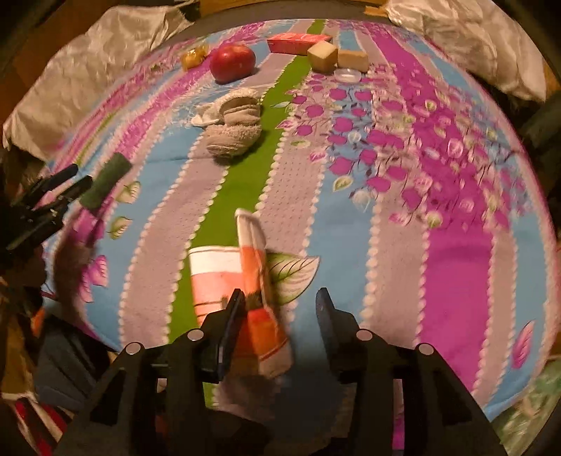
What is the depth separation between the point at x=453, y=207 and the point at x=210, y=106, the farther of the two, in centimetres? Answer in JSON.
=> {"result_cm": 7.4}
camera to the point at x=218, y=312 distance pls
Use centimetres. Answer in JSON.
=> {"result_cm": 9.1}
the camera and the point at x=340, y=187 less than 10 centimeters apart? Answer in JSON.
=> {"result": false}
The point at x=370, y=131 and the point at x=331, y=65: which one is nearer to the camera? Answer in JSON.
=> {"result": "point at x=370, y=131"}
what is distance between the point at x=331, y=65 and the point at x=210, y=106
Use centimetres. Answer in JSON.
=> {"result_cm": 19.8}
